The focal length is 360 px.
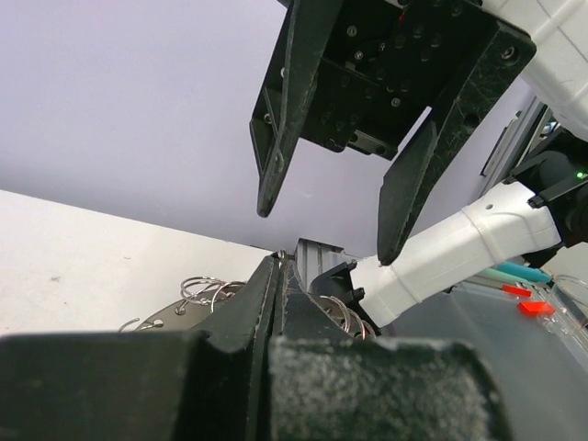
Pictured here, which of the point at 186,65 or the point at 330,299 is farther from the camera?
the point at 186,65

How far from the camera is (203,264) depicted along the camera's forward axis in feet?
1.961

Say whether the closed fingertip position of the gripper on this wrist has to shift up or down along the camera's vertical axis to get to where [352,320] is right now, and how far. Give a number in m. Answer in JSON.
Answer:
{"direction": "down", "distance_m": 0.081}

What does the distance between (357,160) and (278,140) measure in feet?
1.625

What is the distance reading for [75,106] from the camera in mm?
607

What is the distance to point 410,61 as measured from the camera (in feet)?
0.599

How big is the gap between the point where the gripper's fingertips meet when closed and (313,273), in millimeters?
508

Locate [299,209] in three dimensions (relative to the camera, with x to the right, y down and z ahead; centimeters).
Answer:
(1.3, -3.0, 69.2)

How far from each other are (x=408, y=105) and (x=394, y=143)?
0.027 m

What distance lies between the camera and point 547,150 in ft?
1.117

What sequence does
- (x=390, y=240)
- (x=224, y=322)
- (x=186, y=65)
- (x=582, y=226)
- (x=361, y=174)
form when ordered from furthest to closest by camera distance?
(x=361, y=174)
(x=186, y=65)
(x=582, y=226)
(x=390, y=240)
(x=224, y=322)

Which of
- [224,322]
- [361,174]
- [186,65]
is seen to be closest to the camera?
[224,322]

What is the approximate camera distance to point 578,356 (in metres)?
0.626

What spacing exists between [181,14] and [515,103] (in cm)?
53.8

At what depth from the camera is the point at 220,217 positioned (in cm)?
70.7

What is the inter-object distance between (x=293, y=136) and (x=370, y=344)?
0.139 meters

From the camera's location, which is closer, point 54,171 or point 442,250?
point 442,250

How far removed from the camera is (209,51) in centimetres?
55.9

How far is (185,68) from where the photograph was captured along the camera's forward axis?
57.2 cm

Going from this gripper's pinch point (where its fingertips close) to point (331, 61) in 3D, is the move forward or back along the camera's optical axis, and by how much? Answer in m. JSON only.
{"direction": "forward", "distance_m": 0.041}

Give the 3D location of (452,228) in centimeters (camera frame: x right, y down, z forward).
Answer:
(15.8, 0.4, 35.4)

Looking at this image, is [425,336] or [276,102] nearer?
[276,102]

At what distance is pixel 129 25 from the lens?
0.545 m

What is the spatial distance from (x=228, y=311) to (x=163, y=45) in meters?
0.584

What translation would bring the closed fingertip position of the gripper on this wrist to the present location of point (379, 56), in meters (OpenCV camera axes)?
(0.050, -0.103, 0.035)

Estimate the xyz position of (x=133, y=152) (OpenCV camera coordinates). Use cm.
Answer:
(-28.5, -12.9, 64.6)

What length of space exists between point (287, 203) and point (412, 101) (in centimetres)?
49.5
